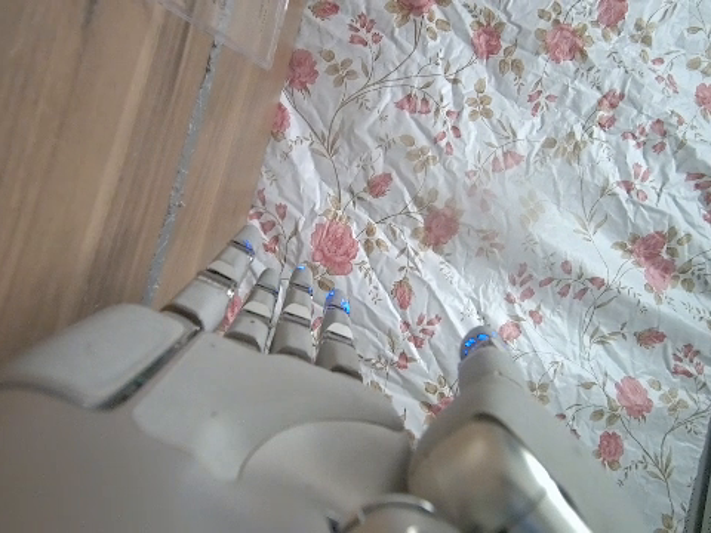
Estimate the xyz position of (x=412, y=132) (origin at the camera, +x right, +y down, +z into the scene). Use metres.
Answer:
(0.088, -0.198, 0.551)

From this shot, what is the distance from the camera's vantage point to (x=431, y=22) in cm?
55.4

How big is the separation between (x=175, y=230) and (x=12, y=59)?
0.164 meters

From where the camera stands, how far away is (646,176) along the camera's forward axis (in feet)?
1.971

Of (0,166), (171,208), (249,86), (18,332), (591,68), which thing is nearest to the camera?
(0,166)

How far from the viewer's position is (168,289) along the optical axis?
27.4cm

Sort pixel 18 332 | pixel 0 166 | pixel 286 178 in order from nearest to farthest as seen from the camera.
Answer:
pixel 0 166 < pixel 18 332 < pixel 286 178

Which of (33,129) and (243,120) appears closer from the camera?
(33,129)

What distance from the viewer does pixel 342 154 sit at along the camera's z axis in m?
0.547

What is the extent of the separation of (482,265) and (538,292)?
0.345 ft

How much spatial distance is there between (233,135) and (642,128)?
645 millimetres

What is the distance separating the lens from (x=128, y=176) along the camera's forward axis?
0.182 meters

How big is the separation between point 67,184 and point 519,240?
0.583 m

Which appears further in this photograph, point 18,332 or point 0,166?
point 18,332

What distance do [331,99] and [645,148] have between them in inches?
20.38

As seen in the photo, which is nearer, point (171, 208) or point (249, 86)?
point (171, 208)

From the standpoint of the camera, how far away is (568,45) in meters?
0.575

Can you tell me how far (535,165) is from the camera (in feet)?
1.917

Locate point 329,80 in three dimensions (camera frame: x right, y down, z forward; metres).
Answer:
(-0.045, -0.277, 0.543)

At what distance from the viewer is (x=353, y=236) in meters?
0.545

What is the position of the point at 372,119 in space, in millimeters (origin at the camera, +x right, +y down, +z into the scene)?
(24, -218, 546)

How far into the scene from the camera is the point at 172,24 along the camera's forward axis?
192 millimetres

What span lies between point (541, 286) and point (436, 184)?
0.238 meters
